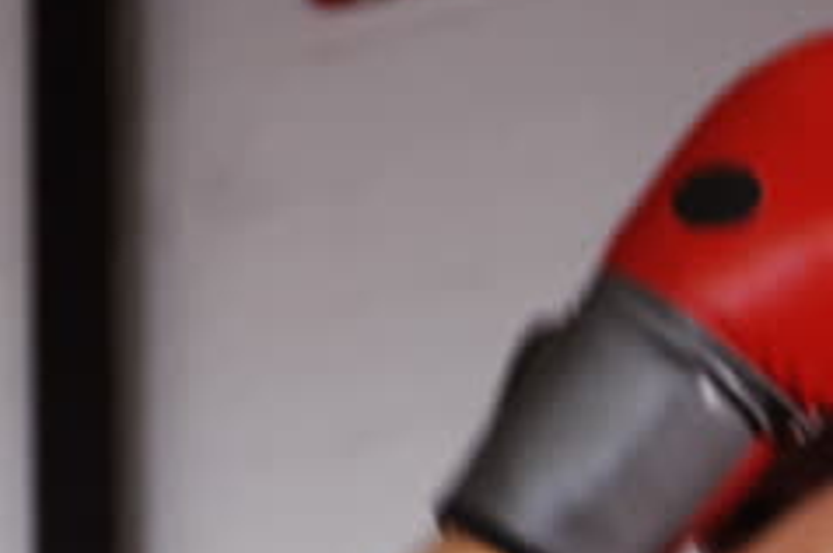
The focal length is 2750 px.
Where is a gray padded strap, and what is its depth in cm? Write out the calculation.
Location: (610, 446)
Opposite edges: (502, 547), (722, 344)
Span in pixels = sqrt((722 - 502)^2 + (547 - 344)^2) = 299 px
Physical span ≈ 11.0 cm
Distance = focal length * physical span / span in pixels = 2750 * 11.0 / 299 = 101.2 cm
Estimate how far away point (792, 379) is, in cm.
101.1
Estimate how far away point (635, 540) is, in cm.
101.0
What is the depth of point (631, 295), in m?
1.03
